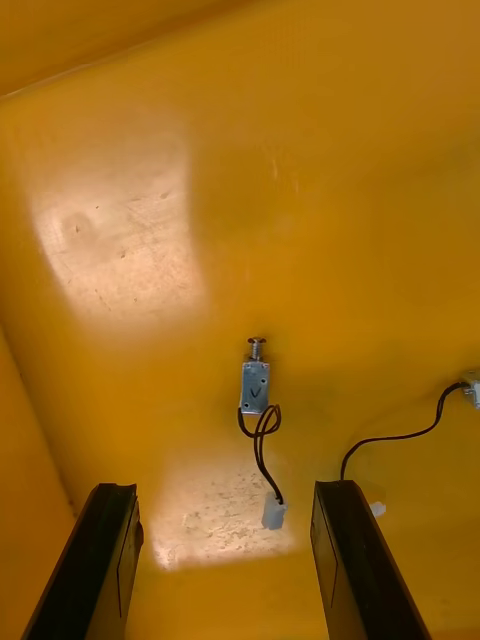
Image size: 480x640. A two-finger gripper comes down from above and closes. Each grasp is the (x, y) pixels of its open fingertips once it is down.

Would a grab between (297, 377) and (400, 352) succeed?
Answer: No

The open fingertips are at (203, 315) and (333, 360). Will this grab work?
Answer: No

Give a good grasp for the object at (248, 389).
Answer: [[214, 376], [297, 386]]

